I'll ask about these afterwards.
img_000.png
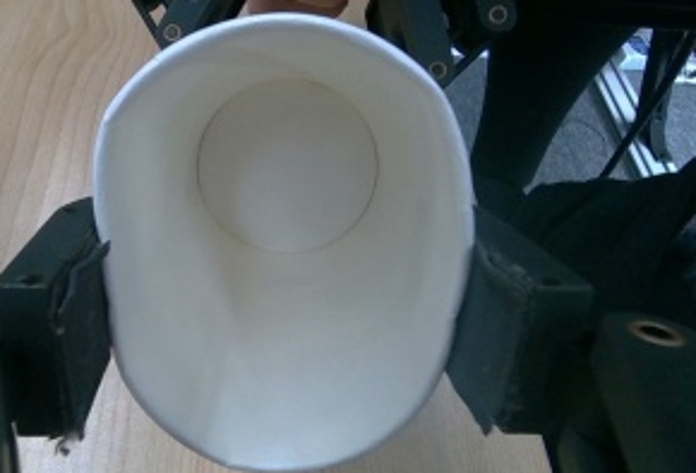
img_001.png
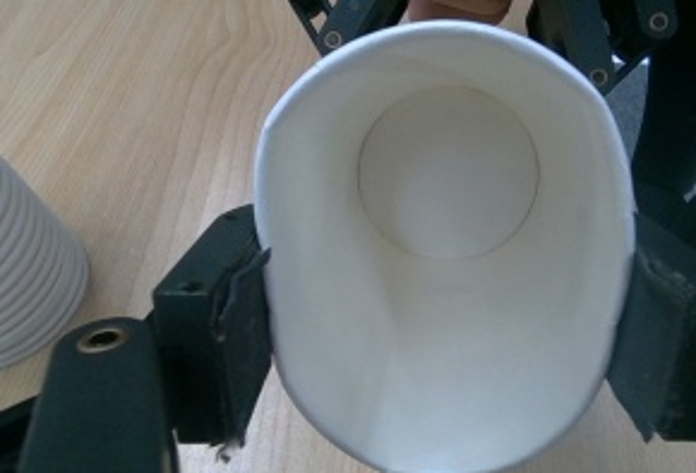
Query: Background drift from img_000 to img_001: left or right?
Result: right
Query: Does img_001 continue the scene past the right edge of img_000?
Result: no
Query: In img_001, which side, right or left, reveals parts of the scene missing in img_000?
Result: left
